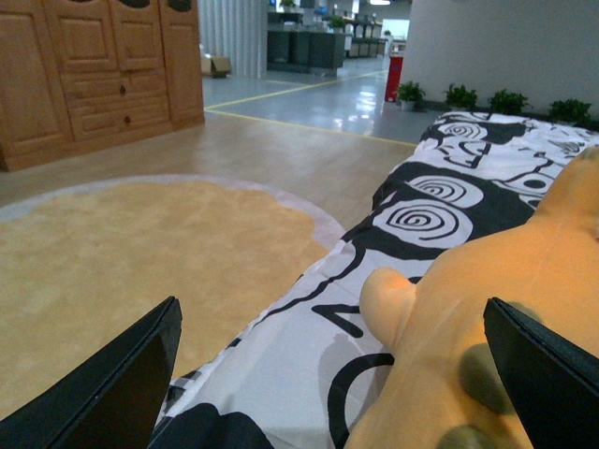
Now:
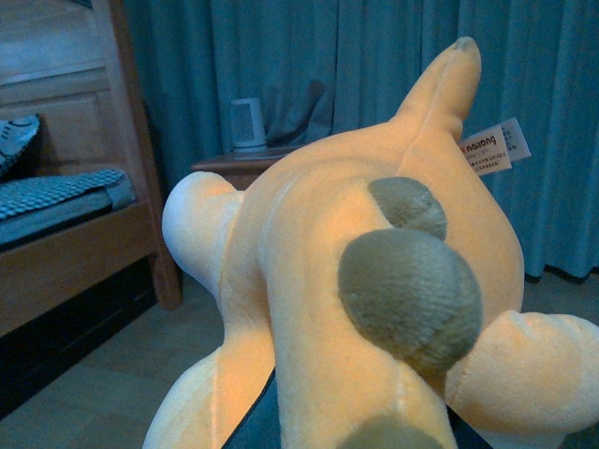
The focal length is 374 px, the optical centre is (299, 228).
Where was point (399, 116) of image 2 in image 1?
moved
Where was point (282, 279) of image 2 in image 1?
moved
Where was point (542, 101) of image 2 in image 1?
out of view
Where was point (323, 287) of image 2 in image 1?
moved
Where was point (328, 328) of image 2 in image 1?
moved
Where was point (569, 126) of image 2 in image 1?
out of view
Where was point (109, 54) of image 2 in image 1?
out of view
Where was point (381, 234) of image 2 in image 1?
moved
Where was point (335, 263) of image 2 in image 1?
moved
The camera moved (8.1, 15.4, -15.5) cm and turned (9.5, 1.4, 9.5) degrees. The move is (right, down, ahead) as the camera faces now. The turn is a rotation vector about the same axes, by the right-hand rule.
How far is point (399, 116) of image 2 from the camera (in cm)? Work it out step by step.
Same point in image 1: it moved, so can't triangulate
Depth: about 17.6 cm
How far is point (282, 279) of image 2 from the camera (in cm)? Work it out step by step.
Same point in image 1: it moved, so can't triangulate
Depth: about 7.3 cm
